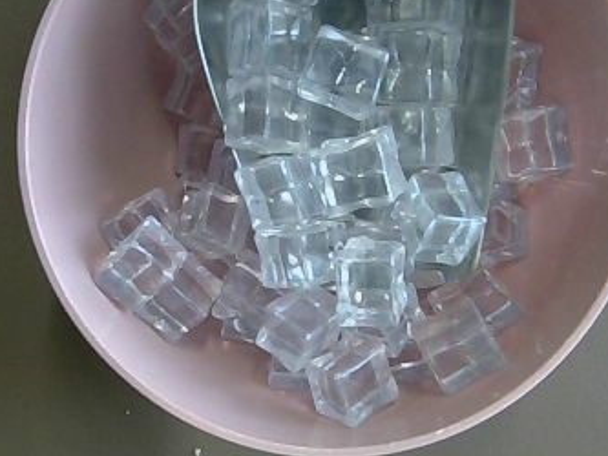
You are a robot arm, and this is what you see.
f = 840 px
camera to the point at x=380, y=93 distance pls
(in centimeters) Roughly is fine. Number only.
28
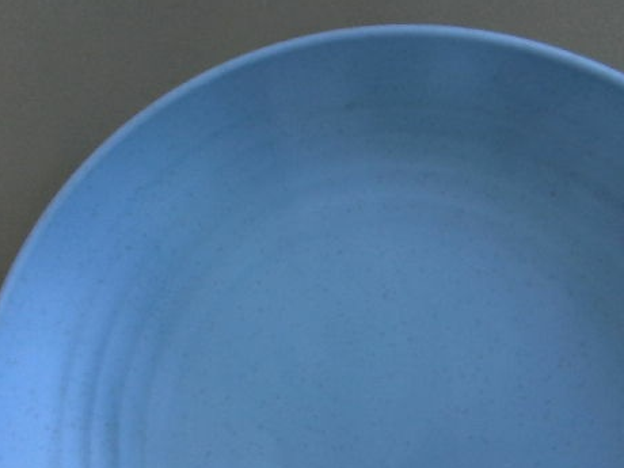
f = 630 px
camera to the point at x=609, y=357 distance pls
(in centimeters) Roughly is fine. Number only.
16
